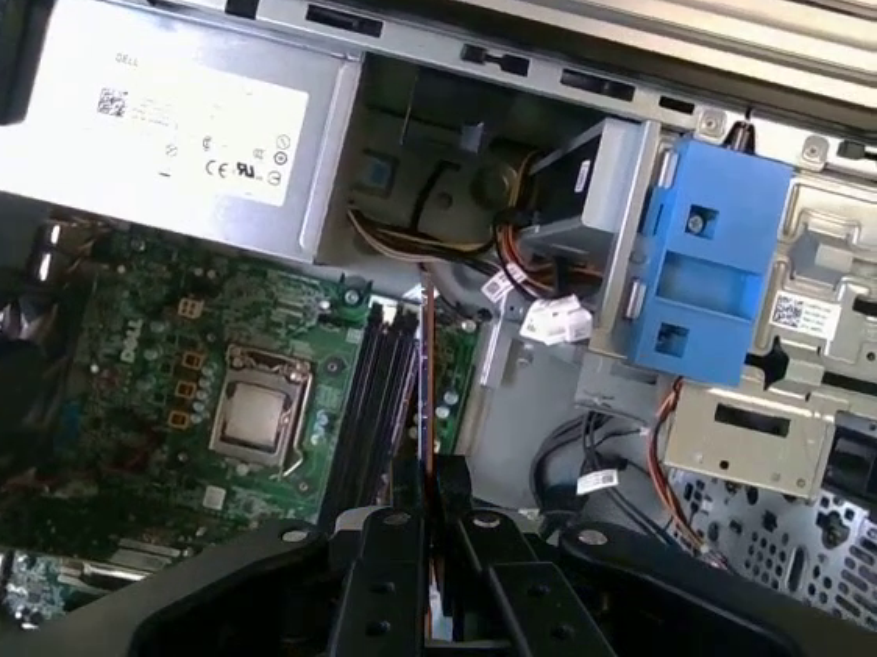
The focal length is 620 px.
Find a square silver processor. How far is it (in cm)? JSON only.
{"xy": [264, 390], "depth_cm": 36.6}
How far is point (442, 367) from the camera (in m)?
0.37
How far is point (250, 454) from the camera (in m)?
0.37
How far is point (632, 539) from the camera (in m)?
0.11
